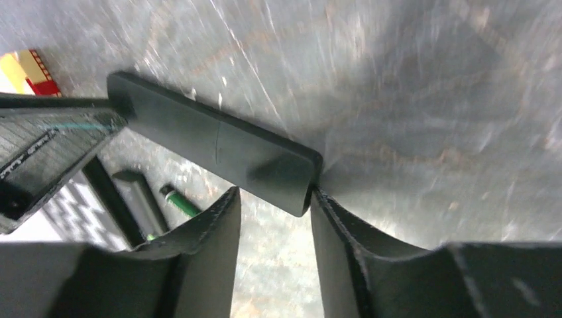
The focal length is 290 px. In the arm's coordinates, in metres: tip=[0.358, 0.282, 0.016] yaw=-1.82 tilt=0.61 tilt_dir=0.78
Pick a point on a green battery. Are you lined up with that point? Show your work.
Green battery: at (174, 198)
Spot straight below the gripper: (277, 191)
Gap right in the picture ≈ -0.099 m
Gap up in the picture ≈ -0.055 m
Picture right, in the arm's axes = (cos(yaw), sin(yaw)) = (cos(-1.82), sin(-1.82)) = (-0.247, -0.969)
Picture up, in the arm's axes = (-sin(yaw), cos(yaw)) = (0.969, -0.247)
Move = gap right · picture right + gap up · picture up = -0.099 · (-0.247, -0.969) + (-0.055) · (0.969, -0.247) = (-0.029, 0.110) m
Goal = tip + move = (0.358, 0.282) + (-0.029, 0.110) = (0.329, 0.392) m
Length of the move = √((-0.029)² + 0.110²) = 0.114 m
Lined up (within 0.02 m)? 0.114 ≥ 0.02, so no
